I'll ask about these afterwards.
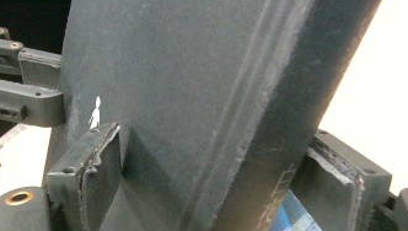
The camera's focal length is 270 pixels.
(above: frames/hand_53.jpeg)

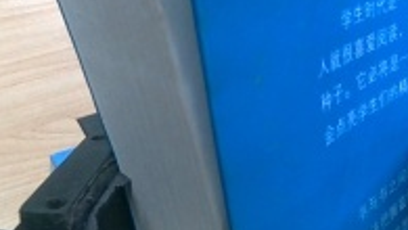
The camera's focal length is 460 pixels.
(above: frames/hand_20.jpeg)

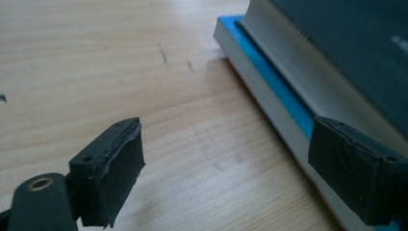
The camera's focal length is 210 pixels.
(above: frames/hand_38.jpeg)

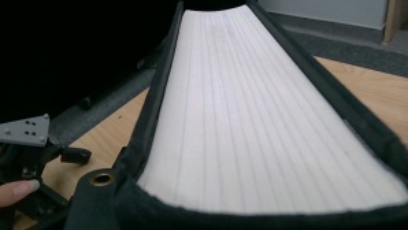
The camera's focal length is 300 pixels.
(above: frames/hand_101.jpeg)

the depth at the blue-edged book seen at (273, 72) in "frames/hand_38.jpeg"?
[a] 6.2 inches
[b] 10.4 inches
a

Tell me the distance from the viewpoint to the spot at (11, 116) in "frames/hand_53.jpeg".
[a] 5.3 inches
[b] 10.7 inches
a

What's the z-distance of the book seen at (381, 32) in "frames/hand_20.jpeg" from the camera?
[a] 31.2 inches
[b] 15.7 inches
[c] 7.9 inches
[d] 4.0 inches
d

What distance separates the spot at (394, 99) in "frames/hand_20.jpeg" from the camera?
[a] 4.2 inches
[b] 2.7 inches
a

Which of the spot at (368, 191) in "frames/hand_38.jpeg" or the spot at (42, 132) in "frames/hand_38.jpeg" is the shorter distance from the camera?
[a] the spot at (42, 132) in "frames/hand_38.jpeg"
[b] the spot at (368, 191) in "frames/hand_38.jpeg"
b

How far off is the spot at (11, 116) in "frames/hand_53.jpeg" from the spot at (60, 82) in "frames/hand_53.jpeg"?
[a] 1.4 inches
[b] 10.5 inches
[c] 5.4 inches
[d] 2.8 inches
a

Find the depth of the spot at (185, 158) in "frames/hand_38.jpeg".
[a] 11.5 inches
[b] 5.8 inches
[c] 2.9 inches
b

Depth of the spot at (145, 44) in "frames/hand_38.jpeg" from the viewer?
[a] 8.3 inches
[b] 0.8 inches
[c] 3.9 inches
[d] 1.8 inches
a

